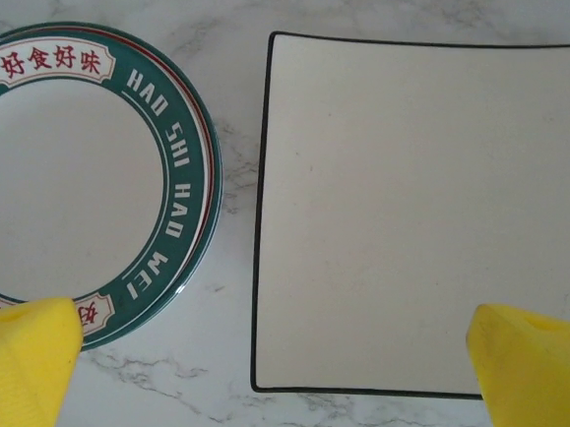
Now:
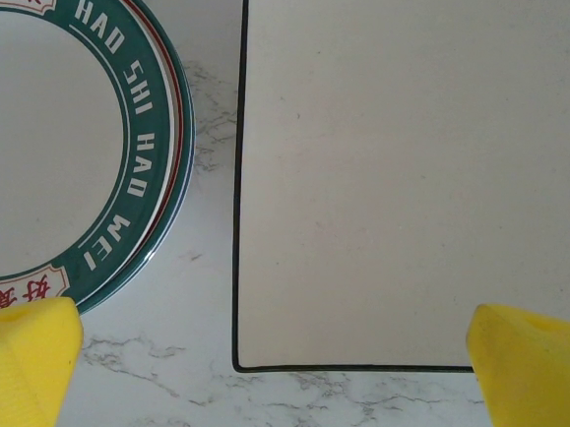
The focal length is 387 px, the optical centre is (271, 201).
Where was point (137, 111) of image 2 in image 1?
[176, 164]
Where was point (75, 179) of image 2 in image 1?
[120, 220]
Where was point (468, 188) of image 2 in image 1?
[458, 233]
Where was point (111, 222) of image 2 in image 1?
[151, 258]
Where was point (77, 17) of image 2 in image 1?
[129, 85]
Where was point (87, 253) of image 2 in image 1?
[129, 284]
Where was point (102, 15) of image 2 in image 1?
[150, 84]
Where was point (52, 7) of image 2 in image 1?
[109, 77]
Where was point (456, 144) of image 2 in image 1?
[448, 194]
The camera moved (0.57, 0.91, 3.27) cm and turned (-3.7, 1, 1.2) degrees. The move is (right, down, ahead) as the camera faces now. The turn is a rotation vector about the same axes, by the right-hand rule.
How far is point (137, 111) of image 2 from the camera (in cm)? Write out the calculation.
In image 1: (176, 164)
Lens distortion: small
With the camera's turn undone = (176, 164) rotated by (3.7, -1, -1.2) degrees = (167, 140)
Parallax in x = 167 − 137 = 30 px
Pixels from centre = 167 − 271 = -104 px
Depth = (focal length × move right − pixels from centre × move ahead) / parallax = (387 × 0.57 − (-104) × 3.27) / 30 = (220.59 − (-340.08)) / 30 = 560.67 / 30 = 18.7 cm
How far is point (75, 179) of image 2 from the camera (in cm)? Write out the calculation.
In image 1: (120, 220)
Lens distortion: small
With the camera's turn undone = (120, 220) rotated by (3.7, -1, -1.2) degrees = (113, 198)
Parallax in x = 113 − 75 = 38 px
Pixels from centre = 113 − 271 = -158 px
Depth = (focal length × move right − pixels from centre × move ahead) / parallax = (387 × 0.57 − (-158) × 3.27) / 38 = (220.59 − (-516.66)) / 38 = 737.25 / 38 = 19.4 cm
